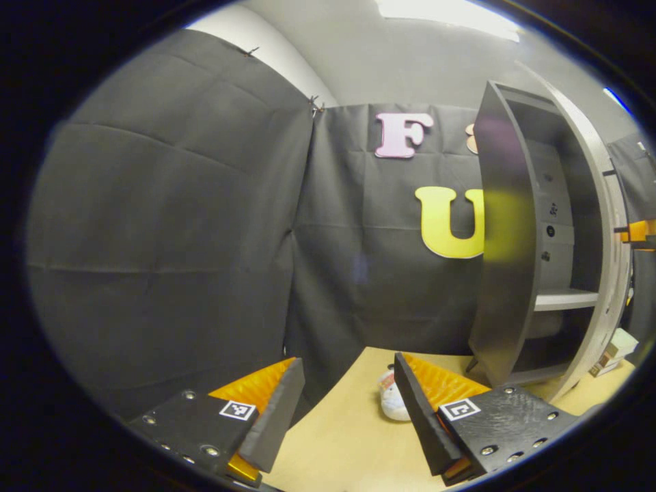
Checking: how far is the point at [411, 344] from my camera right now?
83.2 centimeters

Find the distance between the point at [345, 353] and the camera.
93.7 centimeters

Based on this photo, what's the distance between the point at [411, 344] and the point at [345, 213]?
74.1 centimeters

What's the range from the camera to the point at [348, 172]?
100.7 centimeters

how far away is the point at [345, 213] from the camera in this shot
98.1 centimeters

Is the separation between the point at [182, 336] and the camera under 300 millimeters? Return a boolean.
false

